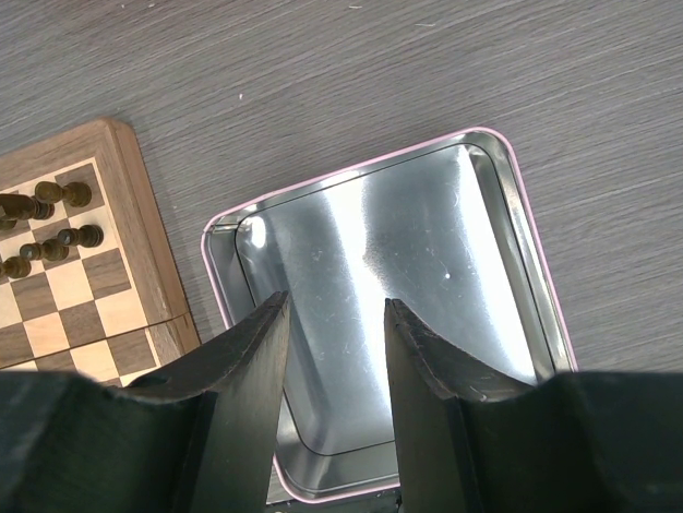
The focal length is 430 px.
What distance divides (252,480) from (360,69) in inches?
10.14

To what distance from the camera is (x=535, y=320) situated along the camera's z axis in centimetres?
27.6

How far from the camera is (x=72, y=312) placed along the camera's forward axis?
0.980ft

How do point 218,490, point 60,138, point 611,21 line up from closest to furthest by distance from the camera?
point 218,490
point 611,21
point 60,138

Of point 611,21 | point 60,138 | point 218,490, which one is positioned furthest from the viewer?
point 60,138

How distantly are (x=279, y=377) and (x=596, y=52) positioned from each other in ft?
0.893

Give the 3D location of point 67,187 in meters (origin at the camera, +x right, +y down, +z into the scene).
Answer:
(-0.182, -0.046, 0.281)

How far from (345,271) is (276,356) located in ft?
0.564

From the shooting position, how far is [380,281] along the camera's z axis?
0.289m

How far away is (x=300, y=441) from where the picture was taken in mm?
303

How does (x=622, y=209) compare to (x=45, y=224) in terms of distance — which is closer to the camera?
(x=622, y=209)

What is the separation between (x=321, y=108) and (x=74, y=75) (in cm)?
18.6

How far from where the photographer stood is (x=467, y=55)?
0.270m

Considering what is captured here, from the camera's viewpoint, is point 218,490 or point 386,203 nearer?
point 218,490

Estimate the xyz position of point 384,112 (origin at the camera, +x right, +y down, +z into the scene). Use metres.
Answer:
(0.028, -0.095, 0.281)

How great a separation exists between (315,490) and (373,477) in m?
0.037

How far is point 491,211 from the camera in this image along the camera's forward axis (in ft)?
0.898

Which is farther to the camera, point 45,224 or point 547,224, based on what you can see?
point 45,224

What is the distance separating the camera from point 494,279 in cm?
27.8

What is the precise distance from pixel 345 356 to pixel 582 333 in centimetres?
15.6

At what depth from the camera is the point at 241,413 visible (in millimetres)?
80

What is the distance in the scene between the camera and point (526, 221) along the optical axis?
9.97 inches

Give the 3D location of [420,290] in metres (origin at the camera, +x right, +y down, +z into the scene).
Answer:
(0.053, 0.023, 0.286)
